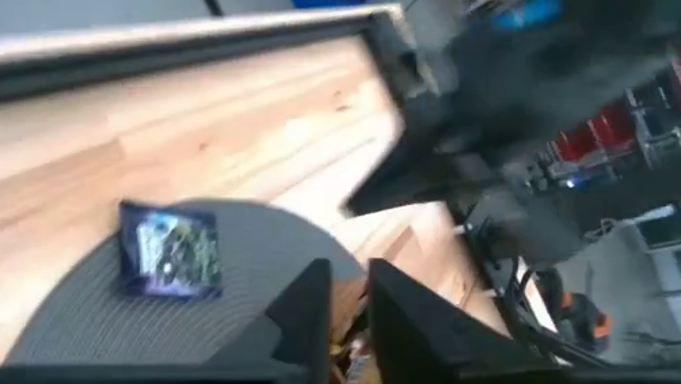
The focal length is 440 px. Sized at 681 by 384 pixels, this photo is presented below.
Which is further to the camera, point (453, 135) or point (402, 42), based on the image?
point (402, 42)

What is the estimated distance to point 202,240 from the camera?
31.2 cm

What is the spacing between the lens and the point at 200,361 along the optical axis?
0.936 ft

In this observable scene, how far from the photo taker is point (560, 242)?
590 millimetres

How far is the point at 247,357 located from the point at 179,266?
25.0cm

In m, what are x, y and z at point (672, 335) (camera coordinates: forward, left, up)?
(4.546, -3.316, -1.444)

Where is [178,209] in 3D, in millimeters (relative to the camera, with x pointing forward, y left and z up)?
(304, 115, -12)

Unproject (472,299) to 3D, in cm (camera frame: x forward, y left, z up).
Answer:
(62.1, -18.3, -15.0)

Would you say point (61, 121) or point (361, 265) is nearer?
point (61, 121)

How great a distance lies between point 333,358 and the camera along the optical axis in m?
0.300

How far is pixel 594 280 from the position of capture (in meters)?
4.425

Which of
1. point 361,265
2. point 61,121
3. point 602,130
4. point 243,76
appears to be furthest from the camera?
point 602,130

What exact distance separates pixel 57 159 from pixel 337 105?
0.320 meters

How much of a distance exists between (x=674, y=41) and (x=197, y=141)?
1.003 feet

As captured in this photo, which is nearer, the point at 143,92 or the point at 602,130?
the point at 143,92

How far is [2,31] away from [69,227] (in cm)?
112.4

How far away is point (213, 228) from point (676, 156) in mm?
494

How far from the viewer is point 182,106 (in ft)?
1.127

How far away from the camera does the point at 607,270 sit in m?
4.843

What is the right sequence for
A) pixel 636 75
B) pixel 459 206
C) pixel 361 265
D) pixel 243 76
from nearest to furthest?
pixel 636 75 < pixel 243 76 < pixel 361 265 < pixel 459 206

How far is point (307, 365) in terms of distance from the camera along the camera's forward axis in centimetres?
5.9

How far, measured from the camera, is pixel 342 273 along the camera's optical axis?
42.2cm

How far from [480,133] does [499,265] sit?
0.472 m
